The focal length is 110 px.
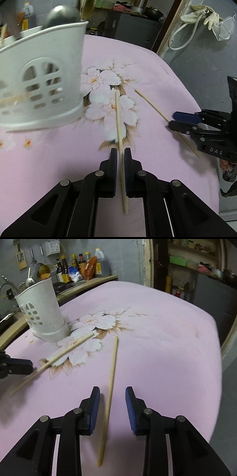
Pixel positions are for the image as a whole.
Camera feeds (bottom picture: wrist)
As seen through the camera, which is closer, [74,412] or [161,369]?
[74,412]

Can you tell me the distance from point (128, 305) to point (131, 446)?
292mm

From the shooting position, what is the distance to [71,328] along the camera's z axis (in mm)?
234

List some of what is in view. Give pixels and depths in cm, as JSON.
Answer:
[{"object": "white slotted utensil holder", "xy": [42, 315], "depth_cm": 16.5}]

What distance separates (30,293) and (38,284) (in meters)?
0.023

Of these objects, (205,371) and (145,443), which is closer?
(145,443)

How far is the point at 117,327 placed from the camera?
21.8 centimetres

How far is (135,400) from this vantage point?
0.310 ft

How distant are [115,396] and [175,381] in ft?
0.261

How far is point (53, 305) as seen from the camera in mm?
167

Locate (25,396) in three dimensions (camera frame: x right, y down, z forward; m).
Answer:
(-0.150, 0.062, 0.127)

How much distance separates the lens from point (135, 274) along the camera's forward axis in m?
0.617

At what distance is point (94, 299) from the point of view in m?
0.321

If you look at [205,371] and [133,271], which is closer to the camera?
[205,371]

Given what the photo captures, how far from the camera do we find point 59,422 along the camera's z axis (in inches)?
2.55

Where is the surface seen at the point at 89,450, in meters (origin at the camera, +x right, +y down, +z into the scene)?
(-0.029, 0.099, 0.086)

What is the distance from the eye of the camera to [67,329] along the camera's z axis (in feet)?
0.727

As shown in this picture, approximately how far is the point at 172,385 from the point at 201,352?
0.094 metres
